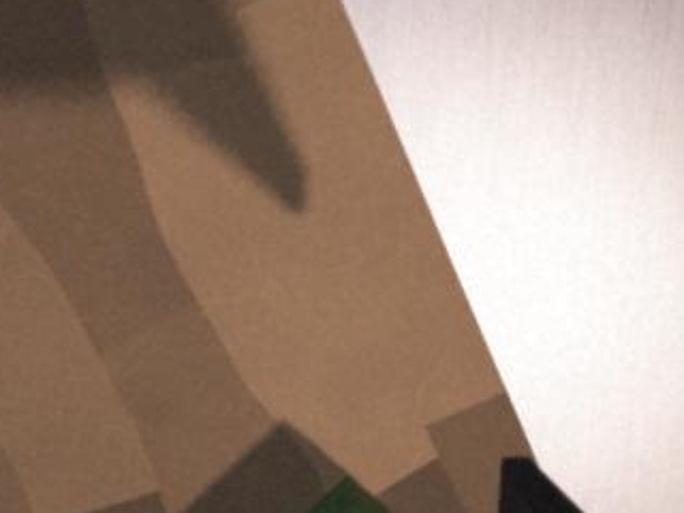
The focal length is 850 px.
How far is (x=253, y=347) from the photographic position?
19.2 centimetres

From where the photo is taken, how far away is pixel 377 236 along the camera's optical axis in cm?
18.8

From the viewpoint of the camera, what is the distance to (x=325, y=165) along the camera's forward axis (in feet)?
0.597

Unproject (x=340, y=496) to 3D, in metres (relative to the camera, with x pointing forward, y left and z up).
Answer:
(0.196, 0.001, -0.054)

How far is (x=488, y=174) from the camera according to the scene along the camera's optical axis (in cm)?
18.7

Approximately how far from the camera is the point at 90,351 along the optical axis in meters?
0.188

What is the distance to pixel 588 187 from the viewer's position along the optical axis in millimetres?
190

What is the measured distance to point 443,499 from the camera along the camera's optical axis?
207 millimetres

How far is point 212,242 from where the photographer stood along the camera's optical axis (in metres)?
0.184

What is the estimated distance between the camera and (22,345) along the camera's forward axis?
186 millimetres
